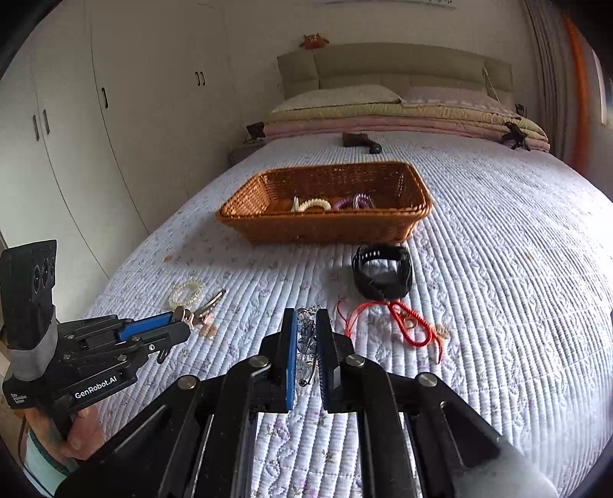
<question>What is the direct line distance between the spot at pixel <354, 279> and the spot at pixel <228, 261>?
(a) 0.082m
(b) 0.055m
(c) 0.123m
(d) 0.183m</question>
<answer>(d)</answer>
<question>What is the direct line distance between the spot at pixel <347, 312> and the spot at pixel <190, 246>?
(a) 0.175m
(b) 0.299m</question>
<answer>(b)</answer>
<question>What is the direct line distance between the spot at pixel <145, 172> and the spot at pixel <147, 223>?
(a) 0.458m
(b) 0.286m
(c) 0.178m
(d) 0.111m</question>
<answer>(b)</answer>
